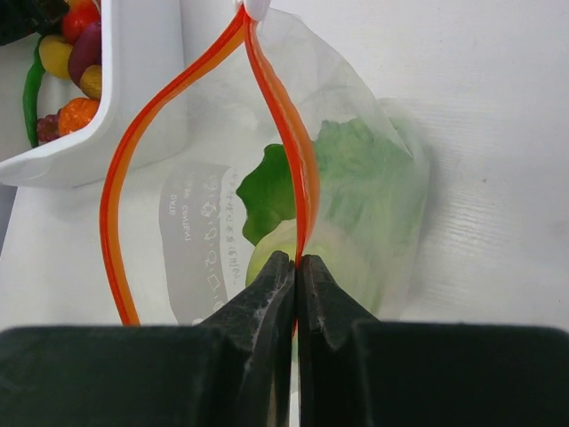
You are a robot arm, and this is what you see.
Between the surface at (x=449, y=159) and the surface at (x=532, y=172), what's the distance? 7.1 centimeters
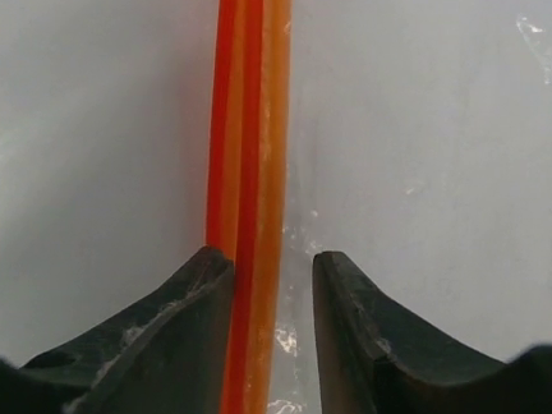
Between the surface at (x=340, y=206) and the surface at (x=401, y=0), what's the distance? 7.6 centimeters
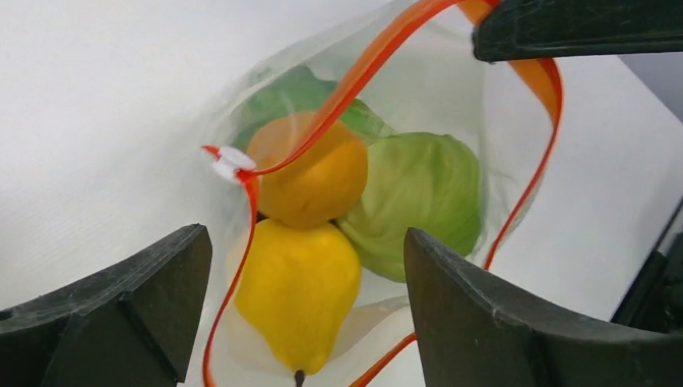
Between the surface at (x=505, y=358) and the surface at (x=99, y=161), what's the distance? 35.4 centimeters
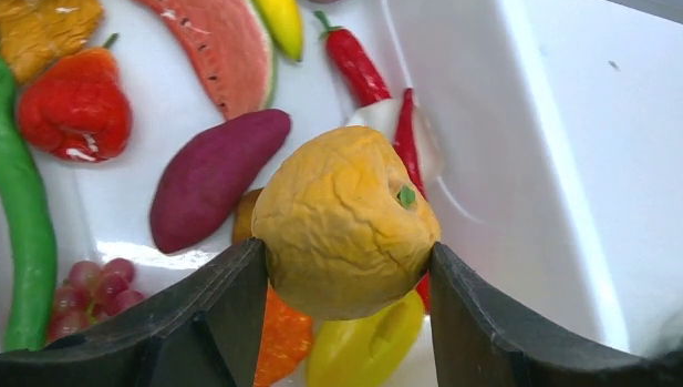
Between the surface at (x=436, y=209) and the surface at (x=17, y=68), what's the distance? 28.3 centimeters
